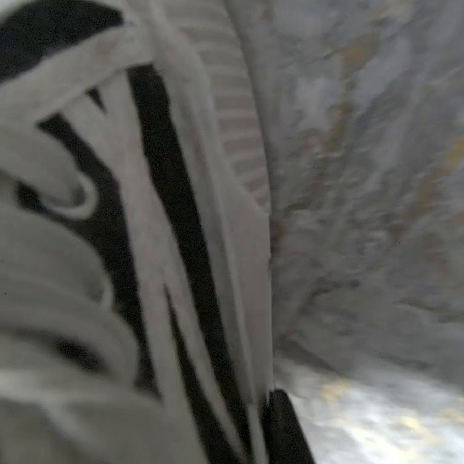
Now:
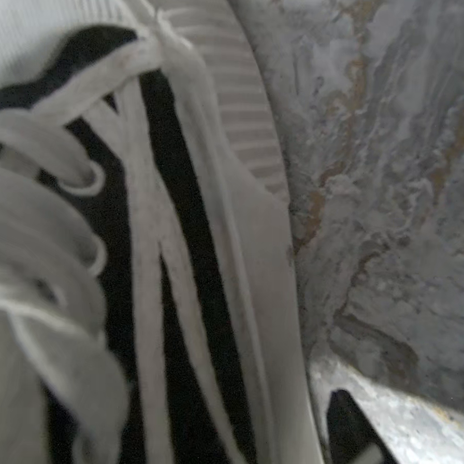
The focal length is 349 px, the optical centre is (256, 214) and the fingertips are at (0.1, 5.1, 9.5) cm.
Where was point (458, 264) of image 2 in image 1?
[398, 311]
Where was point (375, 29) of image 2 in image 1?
[362, 79]
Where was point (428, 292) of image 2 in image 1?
[367, 331]
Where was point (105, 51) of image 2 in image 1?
[84, 32]
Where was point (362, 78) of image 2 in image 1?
[342, 123]
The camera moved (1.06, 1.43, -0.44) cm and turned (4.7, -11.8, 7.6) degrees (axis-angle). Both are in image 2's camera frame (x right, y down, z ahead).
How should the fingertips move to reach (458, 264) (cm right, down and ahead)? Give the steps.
Match in image 1: (398, 311)
Lens distortion: small
Without the rotation = (398, 311) rotated by (-4.7, 11.8, -7.6) degrees = (512, 329)
Parallax in y = 329 - 264 = 65 px
Pixels from centre = 329 - 214 = 115 px
Depth = (focal length × move down - pixels from centre × move ahead) / parallax = (349 × 1.43 - 115 × (-0.44)) / 65 = (499.07 - (-50.6)) / 65 = 549.67 / 65 = 8.5 cm
Right of the camera = (x - centre x) × depth / focal length = (458 - 256) × 8.5 / 349 = 4.9 cm
Down from the camera = (y - centre y) × depth / focal length = (264 - 214) × 8.5 / 349 = 1.2 cm
From the fingertips = (right, down, depth) - fingertips = (4.9, 1.2, 8.5) - (0.1, 5.1, 9.5) = (4.8, -3.9, -1.0) cm
Would closing now pinch that exact spot? no
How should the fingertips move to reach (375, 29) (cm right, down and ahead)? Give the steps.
Match in image 1: (362, 79)
Lens distortion: small
Without the rotation = (362, 79) rotated by (-4.7, 11.8, -7.6) degrees = (423, 83)
Parallax in y = 83 - 29 = 54 px
Pixels from centre = 83 - 214 = -131 px
Depth = (focal length × move down - pixels from centre × move ahead) / parallax = (349 × 1.43 - (-131) × (-0.44)) / 54 = (499.07 - 57.64) / 54 = 441.43 / 54 = 8.2 cm
Right of the camera ≈ 2.8 cm
Down from the camera ≈ -4.1 cm
From the fingertips = (right, down, depth) - fingertips = (2.8, -4.1, 8.2) - (0.1, 5.1, 9.5) = (2.7, -9.2, -1.3) cm
Would closing now pinch that exact spot? no
